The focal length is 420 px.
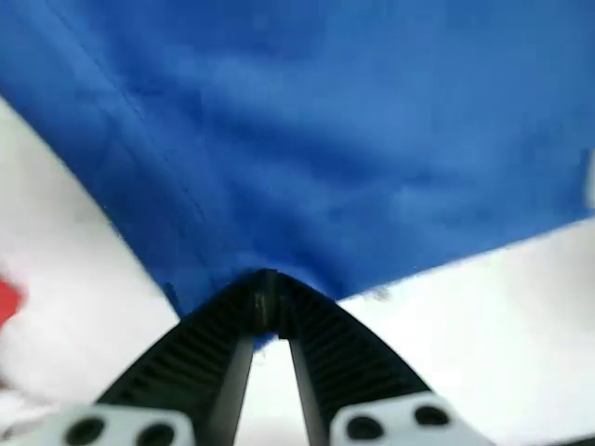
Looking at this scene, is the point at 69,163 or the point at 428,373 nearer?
the point at 69,163

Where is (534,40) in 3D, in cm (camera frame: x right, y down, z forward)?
(6.2, -4.7, 10.9)

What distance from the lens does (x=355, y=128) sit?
11.7 cm

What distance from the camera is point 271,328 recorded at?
0.117 meters

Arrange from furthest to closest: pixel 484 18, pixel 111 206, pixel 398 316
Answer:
pixel 398 316 > pixel 111 206 > pixel 484 18

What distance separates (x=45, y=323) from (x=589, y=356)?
0.735 feet

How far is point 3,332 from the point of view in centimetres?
15.4

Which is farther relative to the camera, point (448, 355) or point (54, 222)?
point (448, 355)

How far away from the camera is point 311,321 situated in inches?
4.11

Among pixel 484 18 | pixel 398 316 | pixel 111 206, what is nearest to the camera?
pixel 484 18

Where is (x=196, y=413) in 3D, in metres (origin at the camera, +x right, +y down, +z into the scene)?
(-0.019, 0.036, 0.079)

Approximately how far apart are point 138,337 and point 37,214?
5.9 cm

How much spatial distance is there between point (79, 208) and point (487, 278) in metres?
0.141

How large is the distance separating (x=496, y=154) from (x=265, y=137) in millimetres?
69

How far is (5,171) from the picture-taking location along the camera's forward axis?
0.121 meters

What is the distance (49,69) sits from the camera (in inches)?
4.18

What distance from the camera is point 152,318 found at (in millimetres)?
155

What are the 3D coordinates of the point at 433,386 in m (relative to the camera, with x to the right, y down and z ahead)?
(0.061, 0.074, 0.189)

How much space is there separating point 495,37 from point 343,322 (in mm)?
83

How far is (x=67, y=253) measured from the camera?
0.451 ft

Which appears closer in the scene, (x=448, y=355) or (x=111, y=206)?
(x=111, y=206)

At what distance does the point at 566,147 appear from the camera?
0.414 ft

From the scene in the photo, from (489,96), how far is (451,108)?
0.011 m
